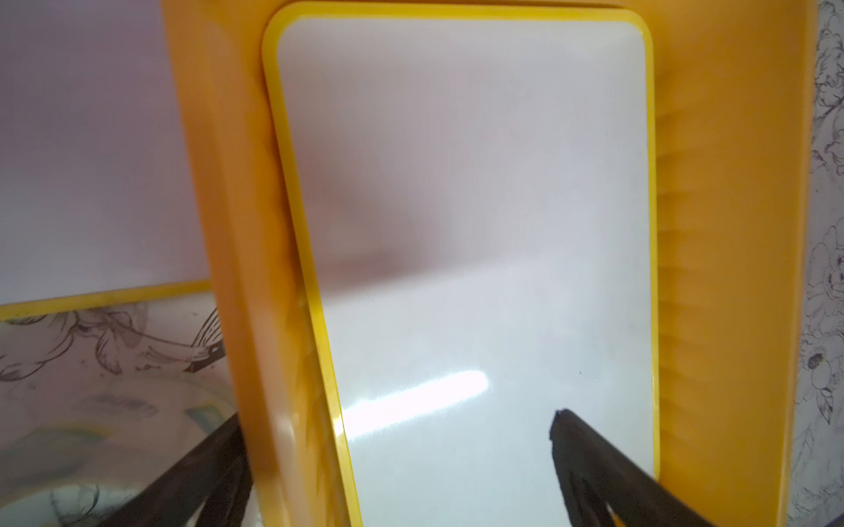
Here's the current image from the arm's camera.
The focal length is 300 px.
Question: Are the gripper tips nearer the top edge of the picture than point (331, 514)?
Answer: yes

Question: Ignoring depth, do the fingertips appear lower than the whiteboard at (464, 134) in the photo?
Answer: yes

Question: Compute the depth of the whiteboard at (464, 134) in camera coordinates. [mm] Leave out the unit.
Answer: 140

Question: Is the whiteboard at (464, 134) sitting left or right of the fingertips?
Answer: right

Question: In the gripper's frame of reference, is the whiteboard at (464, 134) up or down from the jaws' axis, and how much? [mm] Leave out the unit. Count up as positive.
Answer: 74

